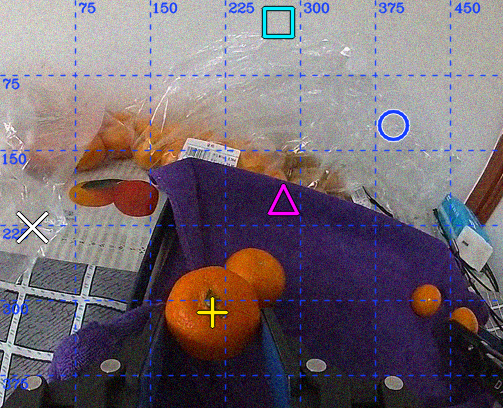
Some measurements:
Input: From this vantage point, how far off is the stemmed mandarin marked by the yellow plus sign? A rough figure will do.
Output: Roughly 9 cm.
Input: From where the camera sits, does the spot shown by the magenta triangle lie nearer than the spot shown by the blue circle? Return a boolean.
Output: True
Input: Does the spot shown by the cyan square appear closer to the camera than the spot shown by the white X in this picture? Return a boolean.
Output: False
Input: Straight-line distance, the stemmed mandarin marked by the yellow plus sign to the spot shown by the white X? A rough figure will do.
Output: Roughly 14 cm.
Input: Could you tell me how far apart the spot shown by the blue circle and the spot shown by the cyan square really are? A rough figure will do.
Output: Roughly 20 cm.
